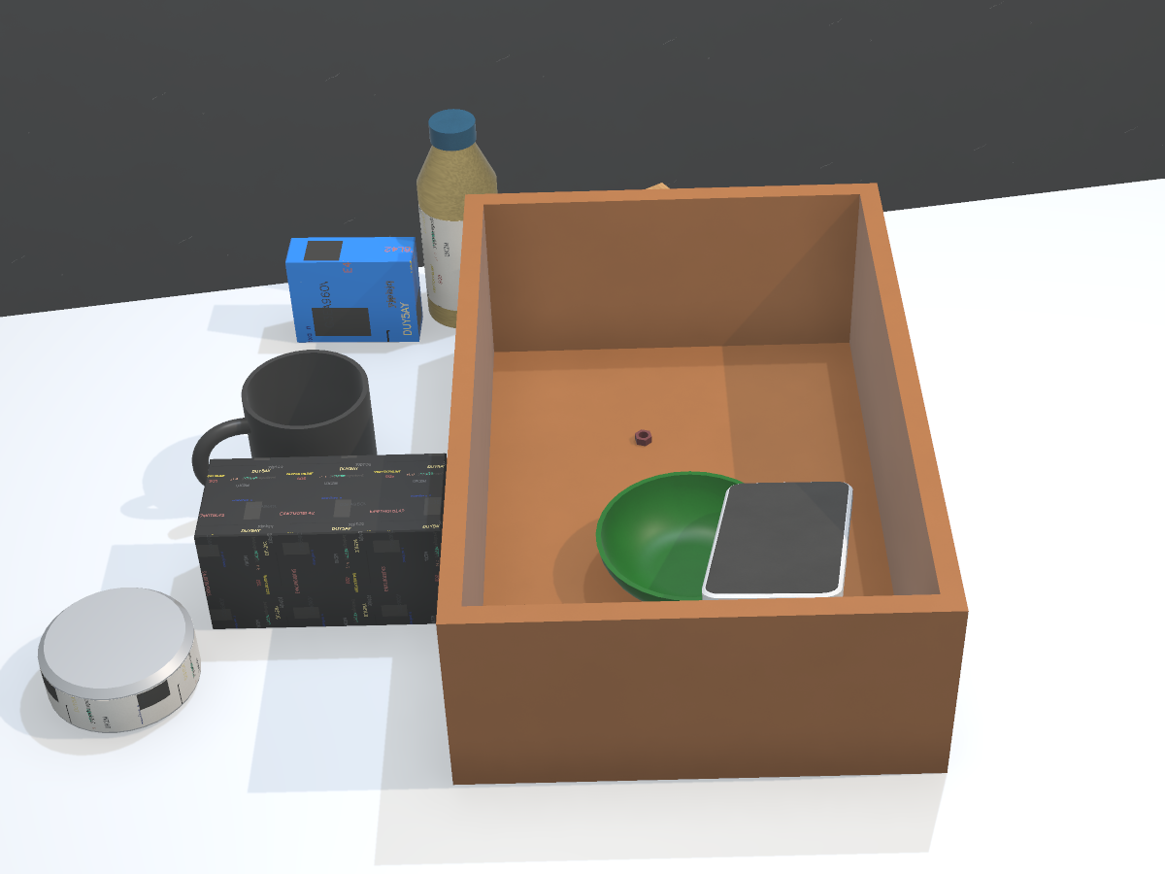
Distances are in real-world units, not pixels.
> Straight-line distance, the spot at <325, 254> to the spot at <509, 400>?
15.5 cm
> camera to the spot at <568, 324> distance pls
133.6 cm
> distance from camera to the phone seen at <781, 542>?
110.2 cm
